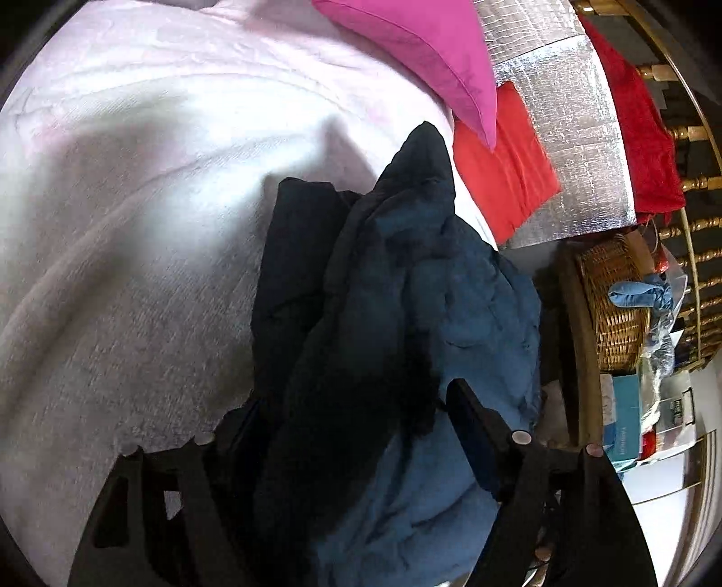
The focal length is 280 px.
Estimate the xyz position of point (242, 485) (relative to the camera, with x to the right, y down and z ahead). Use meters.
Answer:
(-0.036, 0.053, 0.066)

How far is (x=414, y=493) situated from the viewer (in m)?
0.098

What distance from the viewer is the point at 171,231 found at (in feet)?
0.333

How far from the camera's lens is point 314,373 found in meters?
0.100

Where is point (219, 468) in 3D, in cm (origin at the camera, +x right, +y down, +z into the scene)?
(-4.0, 4.5, 6.1)

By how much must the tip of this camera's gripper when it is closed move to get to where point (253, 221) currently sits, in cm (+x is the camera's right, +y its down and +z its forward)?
(-5.8, -8.2, 0.8)

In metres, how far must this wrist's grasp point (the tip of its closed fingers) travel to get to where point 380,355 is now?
0.031

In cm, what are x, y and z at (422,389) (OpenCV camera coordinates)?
(2.6, 3.4, 11.3)

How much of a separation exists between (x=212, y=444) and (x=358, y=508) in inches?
2.07

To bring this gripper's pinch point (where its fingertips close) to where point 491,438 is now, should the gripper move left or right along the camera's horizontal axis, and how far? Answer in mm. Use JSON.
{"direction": "right", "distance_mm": 42}

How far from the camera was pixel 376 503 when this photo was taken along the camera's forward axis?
3.36 inches

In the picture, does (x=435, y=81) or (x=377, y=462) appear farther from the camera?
(x=435, y=81)

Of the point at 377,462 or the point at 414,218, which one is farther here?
the point at 414,218

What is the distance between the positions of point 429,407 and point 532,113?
3.017 feet

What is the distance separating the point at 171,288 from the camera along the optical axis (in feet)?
0.325

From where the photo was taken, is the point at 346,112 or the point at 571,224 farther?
the point at 571,224

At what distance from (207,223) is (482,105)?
15.22 inches

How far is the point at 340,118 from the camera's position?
0.230m

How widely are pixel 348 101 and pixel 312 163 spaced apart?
0.169m

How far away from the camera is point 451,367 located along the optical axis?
133mm

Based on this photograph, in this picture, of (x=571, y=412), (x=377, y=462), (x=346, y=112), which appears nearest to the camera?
(x=377, y=462)

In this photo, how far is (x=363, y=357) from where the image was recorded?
10.2 centimetres

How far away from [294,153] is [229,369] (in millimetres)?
152

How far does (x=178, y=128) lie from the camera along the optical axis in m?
0.105

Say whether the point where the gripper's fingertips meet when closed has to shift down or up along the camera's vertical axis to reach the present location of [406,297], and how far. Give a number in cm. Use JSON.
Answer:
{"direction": "up", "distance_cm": 4.0}

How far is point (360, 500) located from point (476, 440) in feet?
0.147

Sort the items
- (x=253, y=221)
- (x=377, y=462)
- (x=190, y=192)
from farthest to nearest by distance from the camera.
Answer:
(x=253, y=221)
(x=190, y=192)
(x=377, y=462)
